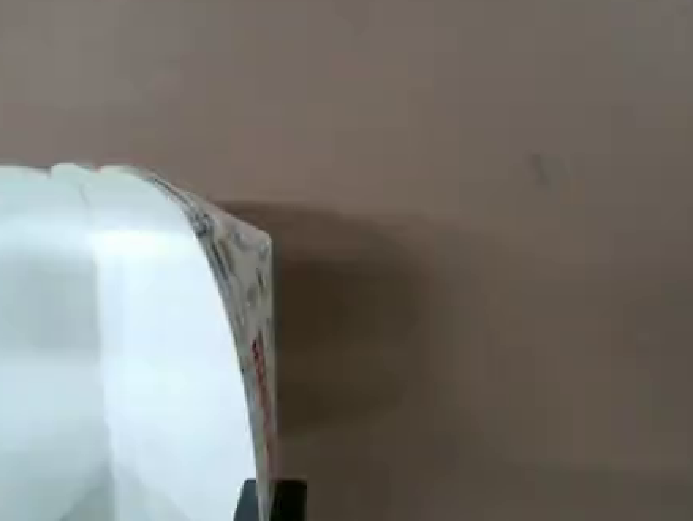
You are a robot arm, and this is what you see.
camera range to the point at (x=27, y=206) (inches):
7.2
dist the box located at (x=103, y=355) to the point at (x=320, y=458) (inches):
3.1
camera range to the box located at (x=103, y=355) (inches):
7.3
